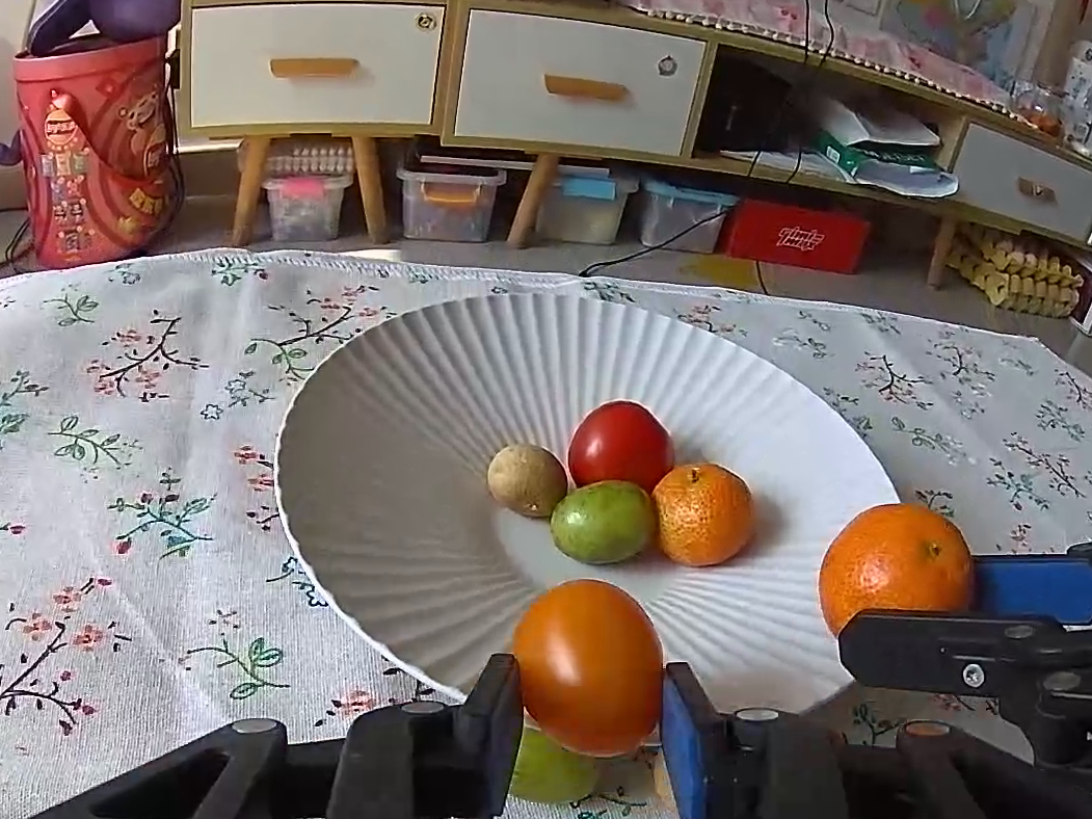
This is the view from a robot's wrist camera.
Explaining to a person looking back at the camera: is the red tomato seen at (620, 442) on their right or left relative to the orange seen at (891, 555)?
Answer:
right
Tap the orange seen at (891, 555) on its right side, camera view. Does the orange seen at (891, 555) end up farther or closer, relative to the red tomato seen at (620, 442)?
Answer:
closer
